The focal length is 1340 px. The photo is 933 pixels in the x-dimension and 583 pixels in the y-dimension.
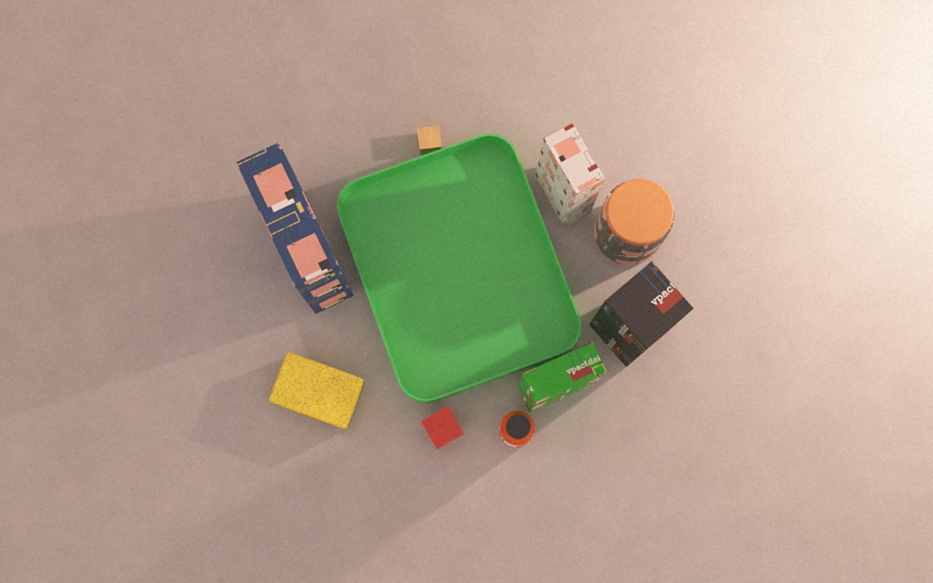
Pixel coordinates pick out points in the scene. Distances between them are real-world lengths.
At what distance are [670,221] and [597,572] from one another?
0.452 metres

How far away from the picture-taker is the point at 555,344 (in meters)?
1.733

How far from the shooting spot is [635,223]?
5.353ft

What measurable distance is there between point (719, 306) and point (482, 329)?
31.1cm

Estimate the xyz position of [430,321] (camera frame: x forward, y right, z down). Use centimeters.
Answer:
(173.8, -4.7, 3.9)

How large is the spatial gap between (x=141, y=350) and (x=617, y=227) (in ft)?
2.079

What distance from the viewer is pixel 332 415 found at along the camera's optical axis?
66.21 inches

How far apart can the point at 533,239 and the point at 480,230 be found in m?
0.070

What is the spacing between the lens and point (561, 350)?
1732mm

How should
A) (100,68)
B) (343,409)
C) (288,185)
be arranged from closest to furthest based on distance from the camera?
1. (288,185)
2. (343,409)
3. (100,68)

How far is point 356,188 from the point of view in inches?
69.47

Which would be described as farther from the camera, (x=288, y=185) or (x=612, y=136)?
(x=612, y=136)

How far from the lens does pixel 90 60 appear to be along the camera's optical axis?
1.798m

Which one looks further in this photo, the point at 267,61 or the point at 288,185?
the point at 267,61

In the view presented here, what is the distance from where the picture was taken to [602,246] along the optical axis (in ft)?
5.662

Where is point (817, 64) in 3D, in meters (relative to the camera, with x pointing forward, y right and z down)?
(1.798, 0.473, -0.306)

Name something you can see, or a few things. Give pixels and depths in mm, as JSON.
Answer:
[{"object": "box", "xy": [639, 313], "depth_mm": 1541}]

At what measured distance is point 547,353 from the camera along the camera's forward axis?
173.1 centimetres
